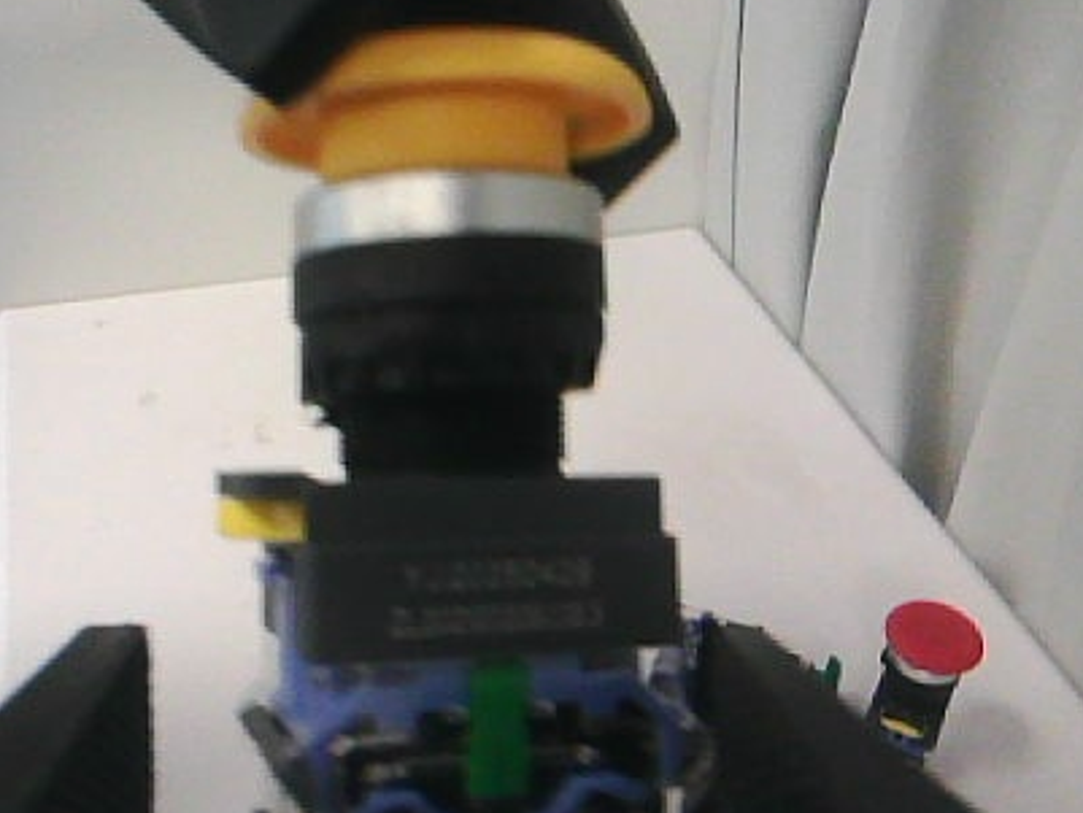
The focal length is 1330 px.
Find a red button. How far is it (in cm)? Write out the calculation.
Location: (933, 636)
Opposite edges: (887, 637), (981, 637)
Apparent span = 981 - 887 = 94 px
Actual span ≈ 3.7 cm
Depth = focal length × actual span / apparent span = 1330 × 3.7 / 94 = 52.4 cm
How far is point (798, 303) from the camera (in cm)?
81.8
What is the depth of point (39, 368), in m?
0.811
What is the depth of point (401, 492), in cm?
10.3
